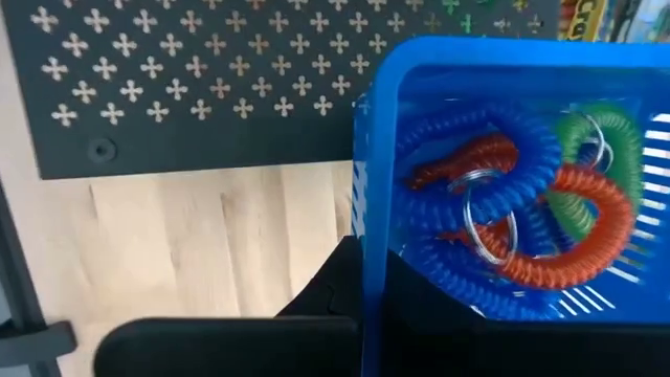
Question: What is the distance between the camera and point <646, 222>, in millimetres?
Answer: 142 millimetres

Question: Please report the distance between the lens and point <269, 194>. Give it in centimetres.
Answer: 27.8 centimetres

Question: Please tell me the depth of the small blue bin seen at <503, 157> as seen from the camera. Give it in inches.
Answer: 4.7 inches

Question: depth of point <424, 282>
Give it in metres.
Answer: 0.073 metres

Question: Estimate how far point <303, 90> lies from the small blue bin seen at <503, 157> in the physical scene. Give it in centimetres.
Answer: 8.1 centimetres

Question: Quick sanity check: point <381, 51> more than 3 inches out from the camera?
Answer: yes

